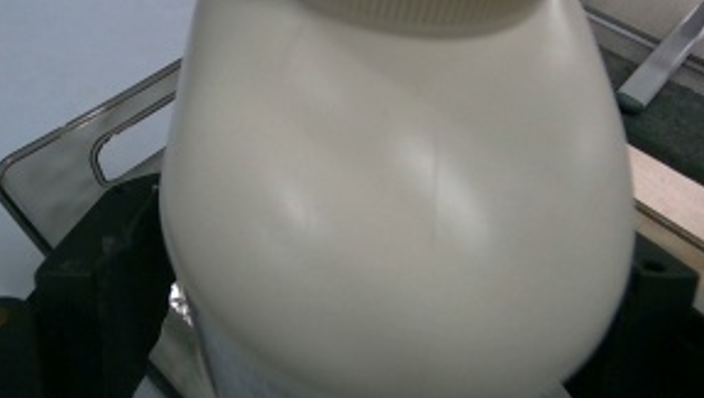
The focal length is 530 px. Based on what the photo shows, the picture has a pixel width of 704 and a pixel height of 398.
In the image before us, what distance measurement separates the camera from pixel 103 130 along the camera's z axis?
18.5 centimetres

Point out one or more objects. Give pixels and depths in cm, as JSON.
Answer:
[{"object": "cream-white round-shouldered plastic pump bottle", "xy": [394, 189], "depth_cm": 5.9}]

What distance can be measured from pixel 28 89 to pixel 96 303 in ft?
0.90

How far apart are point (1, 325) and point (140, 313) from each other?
20 mm

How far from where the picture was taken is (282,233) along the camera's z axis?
5.6 centimetres

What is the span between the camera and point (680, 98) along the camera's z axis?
4.334ft

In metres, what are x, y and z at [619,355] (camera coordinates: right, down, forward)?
(0.036, 0.021, 0.078)

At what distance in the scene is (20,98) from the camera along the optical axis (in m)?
0.28

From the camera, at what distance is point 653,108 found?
4.241 ft

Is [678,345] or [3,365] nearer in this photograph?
[3,365]

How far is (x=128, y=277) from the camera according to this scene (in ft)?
0.24

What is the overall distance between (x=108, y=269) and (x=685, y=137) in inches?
55.70

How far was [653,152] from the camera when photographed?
121.9 cm

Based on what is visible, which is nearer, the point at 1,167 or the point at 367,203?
the point at 367,203

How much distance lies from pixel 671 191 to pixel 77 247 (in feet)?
1.13

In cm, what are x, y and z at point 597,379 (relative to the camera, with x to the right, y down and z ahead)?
(3.4, 2.5, 8.0)

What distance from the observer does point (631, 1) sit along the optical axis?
152.7 cm

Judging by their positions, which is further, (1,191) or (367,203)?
(1,191)
